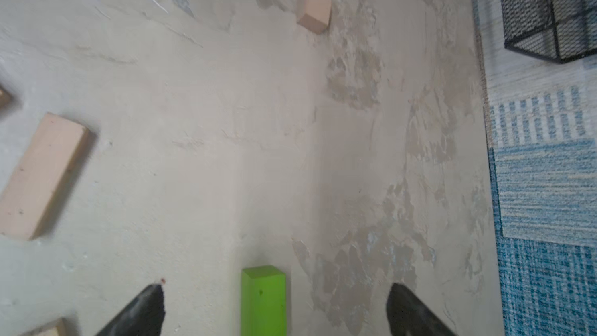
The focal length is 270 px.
Do you need to move left to be aligned with the tan cube seen at (313, 15)?
no

distance from fingertips to the short tan plank seen at (17, 218)?
About 17.5 cm.

Advance the TCP 20 cm along its approach direction: would it remain short of the tan cube seen at (313, 15)?
yes

The lime-green brick seen at (262, 281): nearer than 30 cm to the end effector's fingertips?
yes

What's the image-vertical offset of the tan cube seen at (313, 15) from the gripper's line in the wrist camera?
Go 7.7 cm up.

